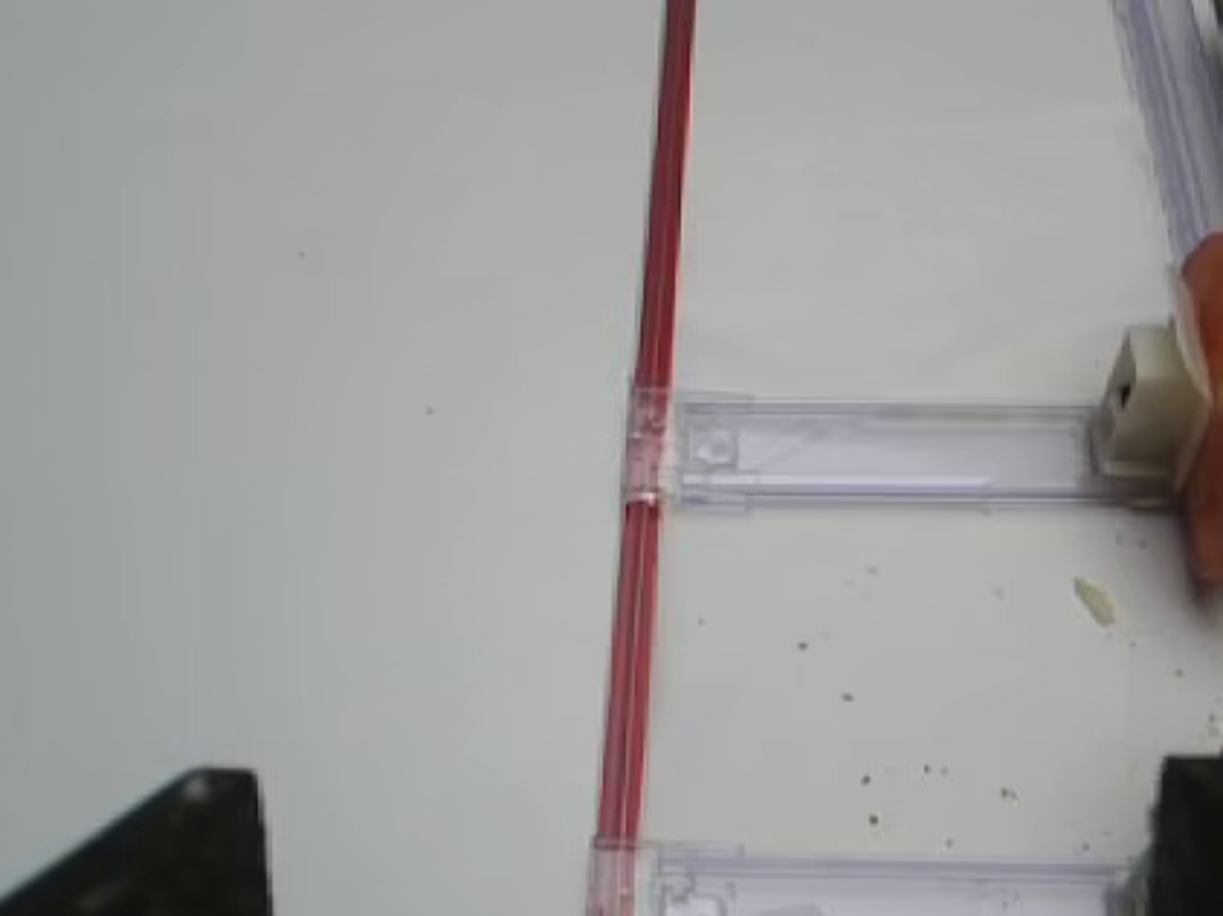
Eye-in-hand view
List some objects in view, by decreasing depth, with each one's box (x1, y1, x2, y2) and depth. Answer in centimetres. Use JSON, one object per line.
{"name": "clear plastic rail", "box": [629, 394, 1171, 510], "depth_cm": 41.0}
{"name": "white plastic block", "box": [1093, 281, 1209, 487], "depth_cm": 37.3}

